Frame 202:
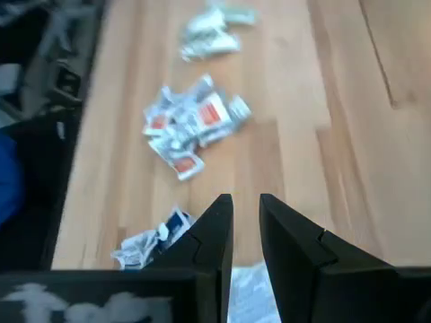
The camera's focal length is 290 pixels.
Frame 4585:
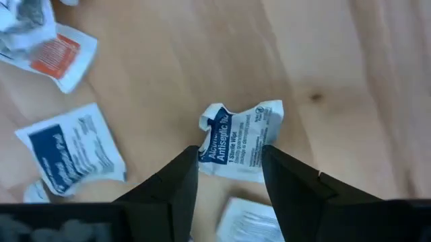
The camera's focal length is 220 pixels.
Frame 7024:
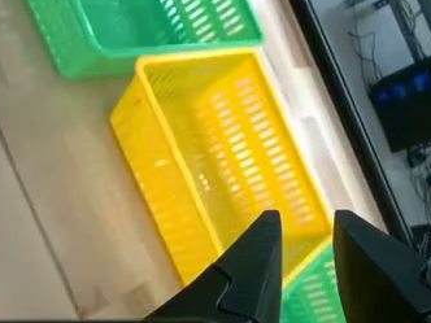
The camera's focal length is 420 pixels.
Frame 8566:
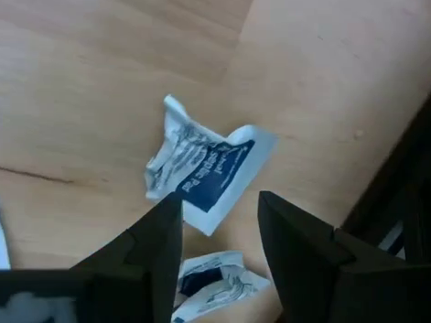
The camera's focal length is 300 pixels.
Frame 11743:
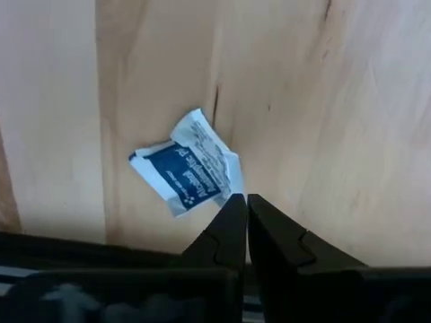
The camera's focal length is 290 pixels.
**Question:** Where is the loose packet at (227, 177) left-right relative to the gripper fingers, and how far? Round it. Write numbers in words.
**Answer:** left by one centimetre

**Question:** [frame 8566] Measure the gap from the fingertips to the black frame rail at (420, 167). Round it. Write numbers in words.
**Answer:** eight centimetres

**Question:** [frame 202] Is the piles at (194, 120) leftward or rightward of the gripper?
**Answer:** left

